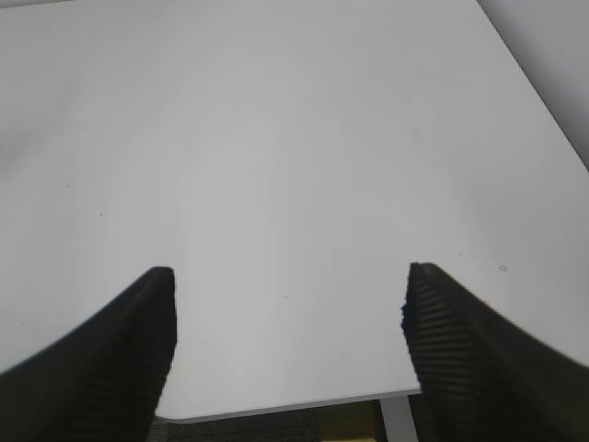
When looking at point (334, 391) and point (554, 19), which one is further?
point (554, 19)

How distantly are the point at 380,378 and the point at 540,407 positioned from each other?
0.283 metres

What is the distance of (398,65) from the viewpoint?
53.2 cm

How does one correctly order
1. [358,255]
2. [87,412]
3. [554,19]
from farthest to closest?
[554,19] > [358,255] > [87,412]

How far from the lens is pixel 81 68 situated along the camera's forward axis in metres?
0.551

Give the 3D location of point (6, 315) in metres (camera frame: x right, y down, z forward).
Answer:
(-0.233, 0.089, 0.366)

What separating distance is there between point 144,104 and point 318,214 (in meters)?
0.246

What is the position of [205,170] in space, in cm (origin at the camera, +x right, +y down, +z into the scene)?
(-9.0, -3.4, 44.9)

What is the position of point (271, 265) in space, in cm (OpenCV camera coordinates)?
(-2.2, 5.2, 38.3)

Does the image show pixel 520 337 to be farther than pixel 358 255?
No

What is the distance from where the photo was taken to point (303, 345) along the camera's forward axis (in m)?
0.342

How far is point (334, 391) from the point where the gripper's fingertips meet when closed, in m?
0.230

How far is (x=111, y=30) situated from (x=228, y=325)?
445 mm

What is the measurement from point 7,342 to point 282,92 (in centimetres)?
35.2

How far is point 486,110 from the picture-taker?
0.483 metres

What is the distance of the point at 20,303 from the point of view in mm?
372

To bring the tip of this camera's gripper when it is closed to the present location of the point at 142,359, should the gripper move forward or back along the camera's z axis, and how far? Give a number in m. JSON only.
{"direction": "back", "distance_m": 0.024}

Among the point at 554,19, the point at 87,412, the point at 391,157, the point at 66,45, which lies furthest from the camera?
the point at 66,45

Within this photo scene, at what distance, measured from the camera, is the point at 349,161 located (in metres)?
0.449

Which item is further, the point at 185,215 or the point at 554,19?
the point at 554,19

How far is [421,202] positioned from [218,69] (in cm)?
29.0

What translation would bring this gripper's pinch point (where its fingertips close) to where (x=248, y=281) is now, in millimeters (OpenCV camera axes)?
(-39, 38, 255)

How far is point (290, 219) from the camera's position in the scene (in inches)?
16.15

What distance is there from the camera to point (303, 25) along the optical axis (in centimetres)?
58.8

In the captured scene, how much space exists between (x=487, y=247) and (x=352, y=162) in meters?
0.146

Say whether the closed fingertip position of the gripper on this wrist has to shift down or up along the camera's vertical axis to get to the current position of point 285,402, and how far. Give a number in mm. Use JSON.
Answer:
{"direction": "down", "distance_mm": 114}

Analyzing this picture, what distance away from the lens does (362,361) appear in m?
0.334
